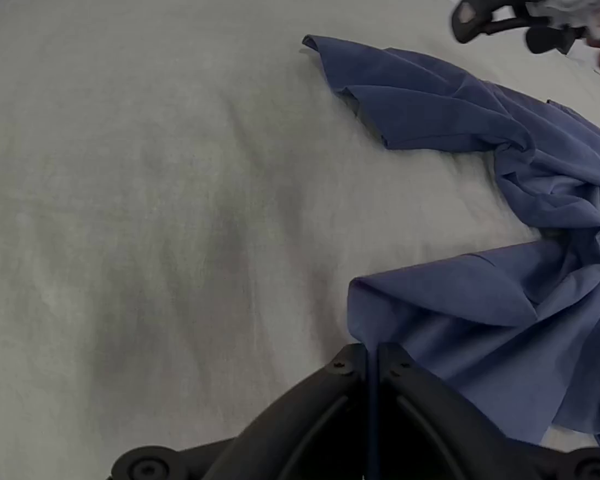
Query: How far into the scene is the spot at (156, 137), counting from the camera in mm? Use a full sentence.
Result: The estimated depth of the spot at (156, 137) from the camera is 194 millimeters.
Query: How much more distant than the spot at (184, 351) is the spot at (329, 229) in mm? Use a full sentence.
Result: The extra depth of the spot at (329, 229) over the spot at (184, 351) is 41 millimeters.
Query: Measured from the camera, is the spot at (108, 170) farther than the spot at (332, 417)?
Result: Yes
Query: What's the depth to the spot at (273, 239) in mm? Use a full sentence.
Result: By my estimate, the spot at (273, 239) is 169 millimeters from the camera.
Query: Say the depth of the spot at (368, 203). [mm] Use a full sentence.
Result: The estimated depth of the spot at (368, 203) from the camera is 188 millimeters.
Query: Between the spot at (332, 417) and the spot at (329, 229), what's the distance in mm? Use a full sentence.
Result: The estimated distance from the spot at (329, 229) to the spot at (332, 417) is 117 millimeters.
